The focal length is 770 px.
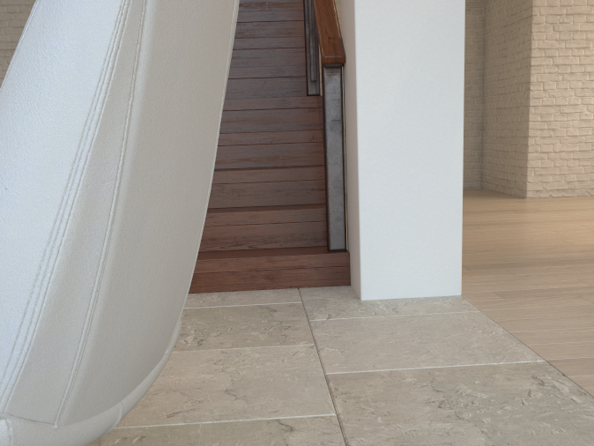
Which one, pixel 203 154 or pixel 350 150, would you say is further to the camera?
pixel 350 150

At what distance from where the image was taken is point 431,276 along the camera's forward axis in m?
3.34

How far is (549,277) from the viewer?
12.1 feet

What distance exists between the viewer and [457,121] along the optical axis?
328cm

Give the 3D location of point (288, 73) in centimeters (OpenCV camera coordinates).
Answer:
(-5, -88, 479)

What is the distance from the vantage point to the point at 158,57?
1100mm

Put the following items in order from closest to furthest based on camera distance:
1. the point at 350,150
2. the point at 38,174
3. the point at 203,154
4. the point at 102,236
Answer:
1. the point at 38,174
2. the point at 102,236
3. the point at 203,154
4. the point at 350,150

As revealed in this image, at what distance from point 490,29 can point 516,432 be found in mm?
7681

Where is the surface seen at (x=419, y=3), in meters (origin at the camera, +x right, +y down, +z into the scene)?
(0.49, -0.87, 3.22)

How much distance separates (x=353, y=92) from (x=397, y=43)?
10.2 inches

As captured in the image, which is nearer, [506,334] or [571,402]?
[571,402]

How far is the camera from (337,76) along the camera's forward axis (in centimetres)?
363

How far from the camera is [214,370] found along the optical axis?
2.40 meters

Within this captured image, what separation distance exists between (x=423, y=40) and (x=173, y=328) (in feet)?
6.98

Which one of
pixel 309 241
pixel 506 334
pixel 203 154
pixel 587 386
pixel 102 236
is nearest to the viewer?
pixel 102 236

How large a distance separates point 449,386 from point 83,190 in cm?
142

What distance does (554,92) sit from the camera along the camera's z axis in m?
7.62

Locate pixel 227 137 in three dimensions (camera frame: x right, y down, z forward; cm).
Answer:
(-38, -46, 432)

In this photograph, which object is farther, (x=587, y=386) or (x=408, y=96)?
(x=408, y=96)

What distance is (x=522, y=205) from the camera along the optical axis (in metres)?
7.08

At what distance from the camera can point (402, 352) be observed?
2.51 m

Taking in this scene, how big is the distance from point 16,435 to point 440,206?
8.24 ft

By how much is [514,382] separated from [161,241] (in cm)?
132
